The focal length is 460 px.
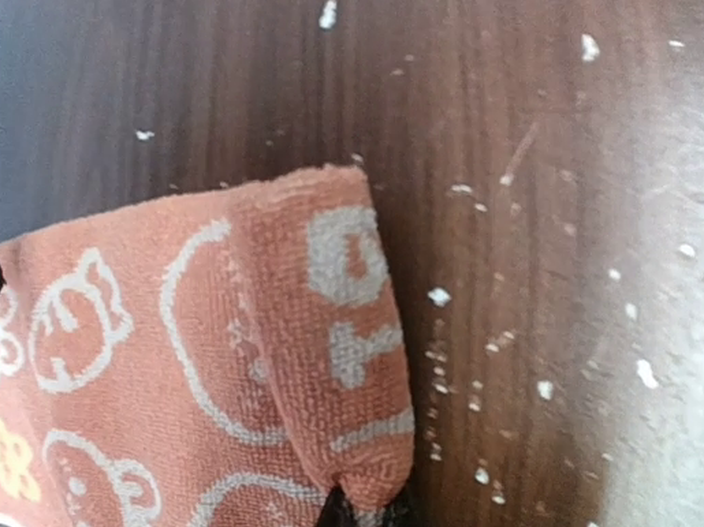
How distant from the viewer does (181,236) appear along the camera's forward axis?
0.109 m

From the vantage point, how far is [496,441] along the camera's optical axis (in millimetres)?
87

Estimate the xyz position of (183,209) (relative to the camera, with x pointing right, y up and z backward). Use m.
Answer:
(-0.042, 0.014, -0.109)

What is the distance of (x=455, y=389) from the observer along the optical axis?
3.58 inches

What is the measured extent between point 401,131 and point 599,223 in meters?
0.046

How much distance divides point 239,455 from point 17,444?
137mm

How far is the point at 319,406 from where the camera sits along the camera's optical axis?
0.085 metres

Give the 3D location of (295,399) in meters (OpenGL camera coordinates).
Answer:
(-0.011, -0.026, -0.086)

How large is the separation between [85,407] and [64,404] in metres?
0.014

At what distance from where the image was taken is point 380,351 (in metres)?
0.087

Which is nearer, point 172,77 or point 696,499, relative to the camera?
point 696,499

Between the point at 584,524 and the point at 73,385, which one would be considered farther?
the point at 73,385

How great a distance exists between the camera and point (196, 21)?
0.126 m

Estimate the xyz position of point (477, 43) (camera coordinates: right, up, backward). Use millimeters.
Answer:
(28, 49, -92)

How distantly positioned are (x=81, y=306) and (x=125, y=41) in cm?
9.5

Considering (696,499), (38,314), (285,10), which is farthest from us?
(38,314)

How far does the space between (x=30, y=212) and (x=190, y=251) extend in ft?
0.365

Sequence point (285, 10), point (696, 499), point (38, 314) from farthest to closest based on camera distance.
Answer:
point (38, 314) → point (285, 10) → point (696, 499)

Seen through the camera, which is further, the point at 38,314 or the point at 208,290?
the point at 38,314

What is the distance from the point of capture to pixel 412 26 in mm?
98

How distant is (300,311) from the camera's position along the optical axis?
0.085 meters

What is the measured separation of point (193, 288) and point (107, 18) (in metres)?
0.127

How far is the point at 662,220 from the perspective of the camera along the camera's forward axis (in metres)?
0.076
